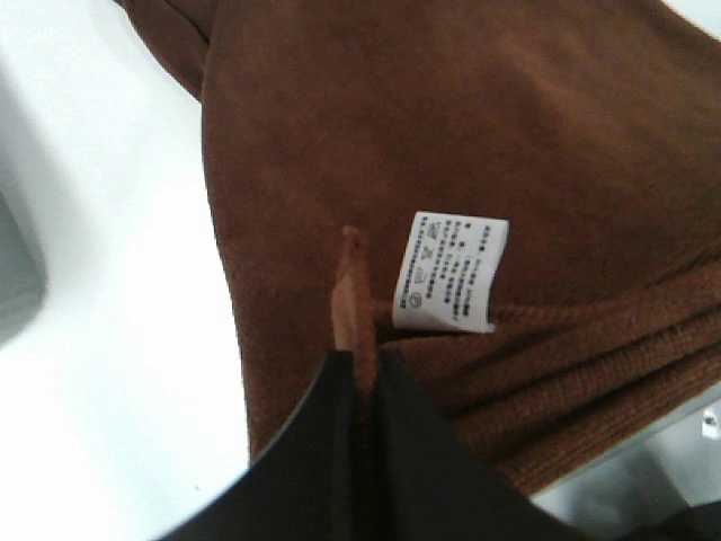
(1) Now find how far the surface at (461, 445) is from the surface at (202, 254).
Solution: 28.3 centimeters
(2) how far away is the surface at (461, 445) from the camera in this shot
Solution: 8.1 centimeters
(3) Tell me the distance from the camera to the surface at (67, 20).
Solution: 32.8 centimeters
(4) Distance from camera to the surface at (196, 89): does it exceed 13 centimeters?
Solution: Yes
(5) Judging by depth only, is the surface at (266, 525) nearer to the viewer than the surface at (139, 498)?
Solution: Yes
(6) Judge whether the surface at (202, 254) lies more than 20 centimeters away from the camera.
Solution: Yes
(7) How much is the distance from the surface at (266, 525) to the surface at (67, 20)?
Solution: 35.1 centimeters
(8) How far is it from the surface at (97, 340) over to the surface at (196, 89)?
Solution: 16.6 centimeters
